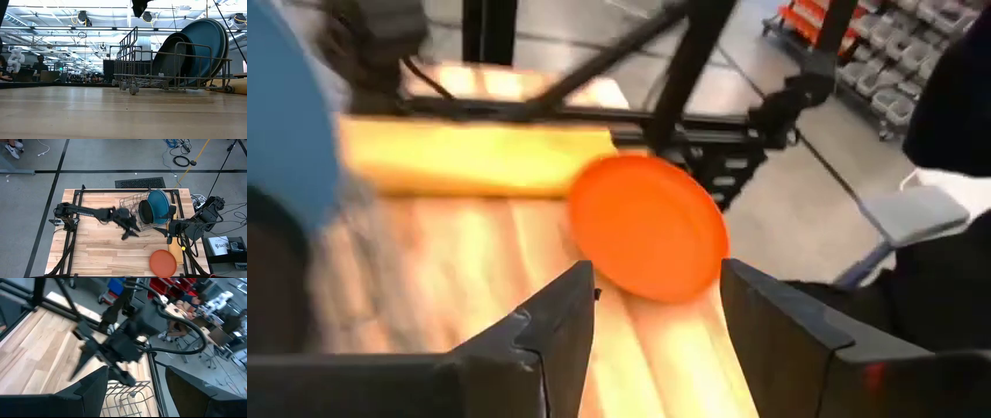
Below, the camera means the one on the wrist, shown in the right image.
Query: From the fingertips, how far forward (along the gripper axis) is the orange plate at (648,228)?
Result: Approx. 30.5 cm
